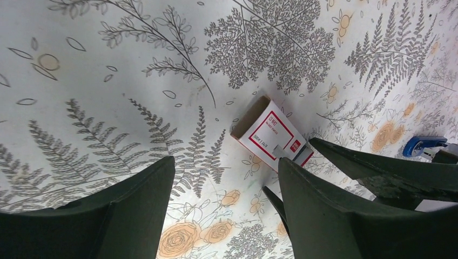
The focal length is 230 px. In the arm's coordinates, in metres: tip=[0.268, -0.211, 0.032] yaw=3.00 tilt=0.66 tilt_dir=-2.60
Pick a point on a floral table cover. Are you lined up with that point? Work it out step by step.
Floral table cover: at (108, 81)
Where the gripper would land, going straight down: (208, 143)
Error right in the image ≈ -0.055 m
Error up in the image ≈ 0.053 m
Image right, in the arm's axes = (cos(yaw), sin(yaw)) = (cos(3.00), sin(3.00)) = (-0.990, 0.141)
Image up, in the arm's axes = (-sin(yaw), cos(yaw)) = (-0.141, -0.990)
Move = error right × image right + error up × image up = -0.055 × (-0.990, 0.141) + 0.053 × (-0.141, -0.990) = (0.047, -0.060) m
Target = tip + move = (0.268, -0.211) + (0.047, -0.060) = (0.315, -0.271) m
Length of the move = √(0.047² + (-0.060)²) = 0.076 m
Lined up (within 0.02 m)? 0.076 ≥ 0.02, so no
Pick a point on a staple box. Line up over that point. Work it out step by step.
Staple box: at (271, 135)
Where the gripper would land, going straight down: (208, 143)
Error right in the image ≈ 0.052 m
Error up in the image ≈ -0.004 m
Image right, in the arm's axes = (cos(yaw), sin(yaw)) = (cos(3.00), sin(3.00)) = (-0.990, 0.141)
Image up, in the arm's axes = (-sin(yaw), cos(yaw)) = (-0.141, -0.990)
Move = error right × image right + error up × image up = 0.052 × (-0.990, 0.141) + (-0.004) × (-0.141, -0.990) = (-0.051, 0.011) m
Target = tip + move = (0.268, -0.211) + (-0.051, 0.011) = (0.217, -0.200) m
Length of the move = √((-0.051)² + 0.011²) = 0.052 m
Already lined up (within 0.02 m)? 0.052 ≥ 0.02, so no
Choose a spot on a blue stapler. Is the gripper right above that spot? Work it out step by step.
Blue stapler: at (424, 145)
Where the gripper would land, going straight down: (208, 143)
Error right in the image ≈ 0.385 m
Error up in the image ≈ -0.111 m
Image right, in the arm's axes = (cos(yaw), sin(yaw)) = (cos(3.00), sin(3.00)) = (-0.990, 0.141)
Image up, in the arm's axes = (-sin(yaw), cos(yaw)) = (-0.141, -0.990)
Move = error right × image right + error up × image up = 0.385 × (-0.990, 0.141) + (-0.111) × (-0.141, -0.990) = (-0.365, 0.164) m
Target = tip + move = (0.268, -0.211) + (-0.365, 0.164) = (-0.097, -0.047) m
Length of the move = √((-0.365)² + 0.164²) = 0.400 m
Lined up (within 0.02 m)? 0.400 ≥ 0.02, so no
